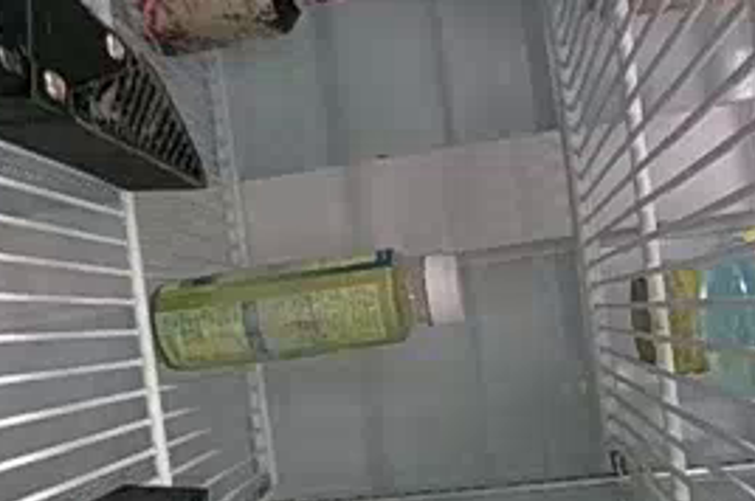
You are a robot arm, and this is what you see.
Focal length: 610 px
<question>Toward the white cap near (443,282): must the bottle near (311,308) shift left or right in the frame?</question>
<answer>right</answer>
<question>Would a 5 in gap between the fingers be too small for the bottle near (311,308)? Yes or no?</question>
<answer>no</answer>
